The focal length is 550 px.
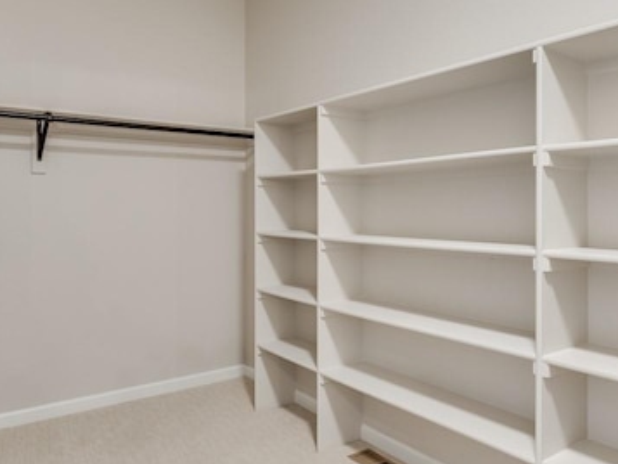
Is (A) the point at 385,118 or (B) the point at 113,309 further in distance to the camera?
(B) the point at 113,309

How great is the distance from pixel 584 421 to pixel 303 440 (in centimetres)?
138

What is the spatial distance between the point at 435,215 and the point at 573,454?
1035 millimetres

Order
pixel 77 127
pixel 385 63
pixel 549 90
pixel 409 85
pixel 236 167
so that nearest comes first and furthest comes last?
pixel 549 90, pixel 409 85, pixel 385 63, pixel 77 127, pixel 236 167

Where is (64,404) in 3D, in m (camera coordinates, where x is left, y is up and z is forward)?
(1.34, -0.94, 3.13)

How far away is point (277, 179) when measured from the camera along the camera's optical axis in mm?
3144

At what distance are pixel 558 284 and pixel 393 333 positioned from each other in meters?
1.03

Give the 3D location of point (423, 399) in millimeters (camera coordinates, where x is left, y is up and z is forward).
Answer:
(-468, -675, 2256)

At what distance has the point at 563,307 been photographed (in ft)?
5.70

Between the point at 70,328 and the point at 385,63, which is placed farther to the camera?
the point at 70,328

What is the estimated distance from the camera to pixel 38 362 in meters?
3.06

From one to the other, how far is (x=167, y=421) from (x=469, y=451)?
5.27 feet

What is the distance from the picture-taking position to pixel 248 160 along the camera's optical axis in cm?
369

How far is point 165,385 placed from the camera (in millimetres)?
3443

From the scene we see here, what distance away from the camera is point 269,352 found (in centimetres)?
310

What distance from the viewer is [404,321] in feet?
7.38

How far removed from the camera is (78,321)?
10.4ft

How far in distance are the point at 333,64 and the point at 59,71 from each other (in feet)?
5.02

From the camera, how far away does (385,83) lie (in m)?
2.33

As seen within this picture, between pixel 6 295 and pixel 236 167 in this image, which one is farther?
pixel 236 167

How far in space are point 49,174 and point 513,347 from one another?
2532 mm

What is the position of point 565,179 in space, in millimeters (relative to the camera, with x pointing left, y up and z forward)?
(-826, 172, 1726)

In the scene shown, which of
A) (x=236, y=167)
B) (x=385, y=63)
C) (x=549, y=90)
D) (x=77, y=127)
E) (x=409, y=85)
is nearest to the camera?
(x=549, y=90)
